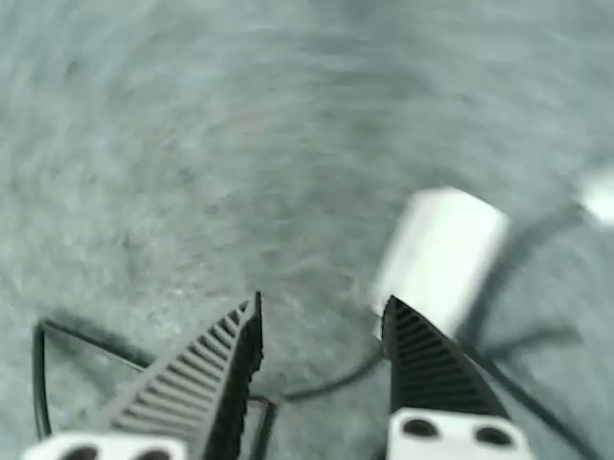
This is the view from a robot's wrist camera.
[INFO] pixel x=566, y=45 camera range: 14.1 centimeters
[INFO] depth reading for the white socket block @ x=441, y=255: 14.8 centimeters
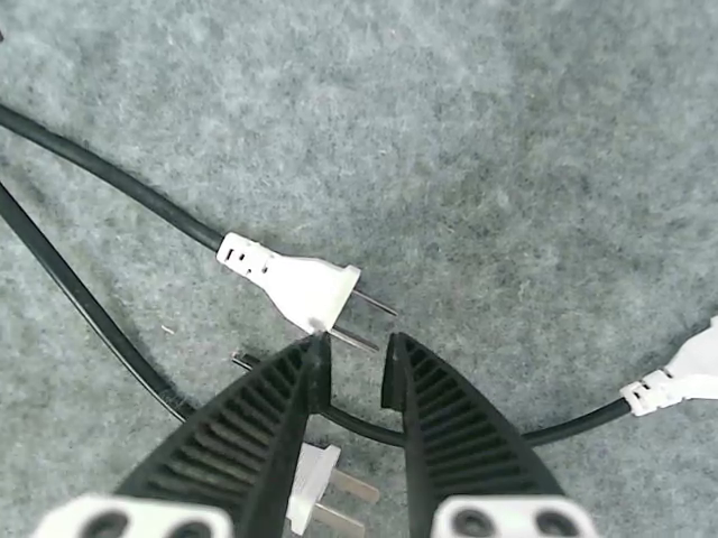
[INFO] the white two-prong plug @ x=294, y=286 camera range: 14.3 centimeters
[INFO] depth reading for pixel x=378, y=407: 16.0 centimeters
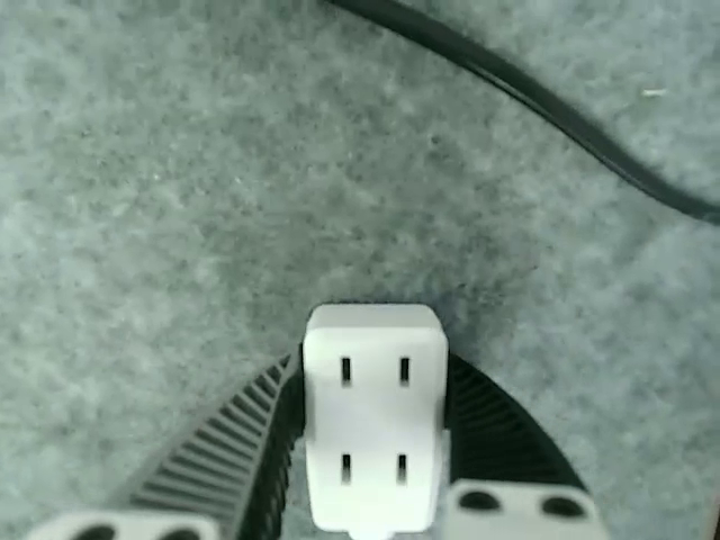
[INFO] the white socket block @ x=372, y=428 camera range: 10.4 centimeters
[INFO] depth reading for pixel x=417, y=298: 10.9 centimeters
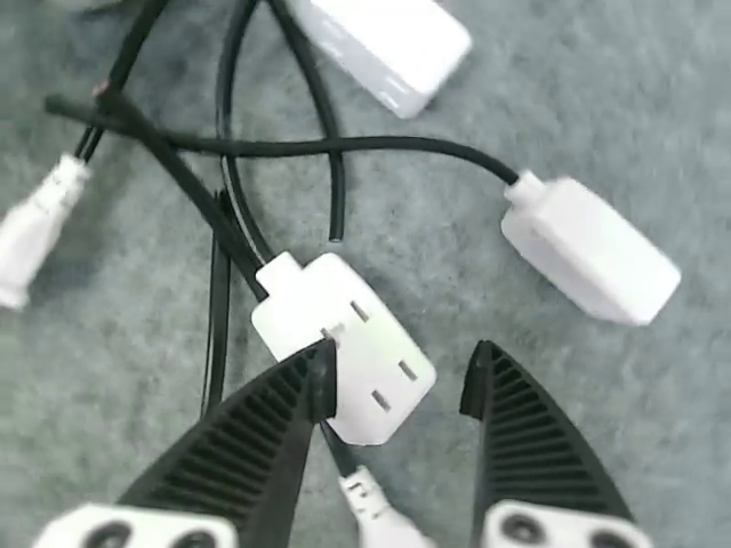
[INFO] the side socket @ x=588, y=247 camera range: 16.1 centimeters
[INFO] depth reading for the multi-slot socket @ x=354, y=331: 14.6 centimeters
